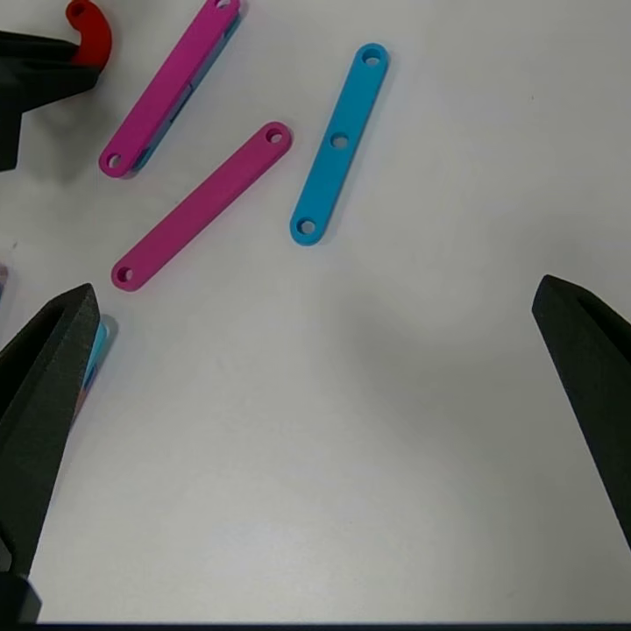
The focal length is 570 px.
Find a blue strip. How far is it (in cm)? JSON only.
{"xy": [321, 194], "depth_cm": 29.9}
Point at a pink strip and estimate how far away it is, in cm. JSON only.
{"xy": [265, 147], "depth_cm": 31.1}
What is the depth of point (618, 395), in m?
0.093
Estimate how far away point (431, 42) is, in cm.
31.0
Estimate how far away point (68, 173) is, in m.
0.345
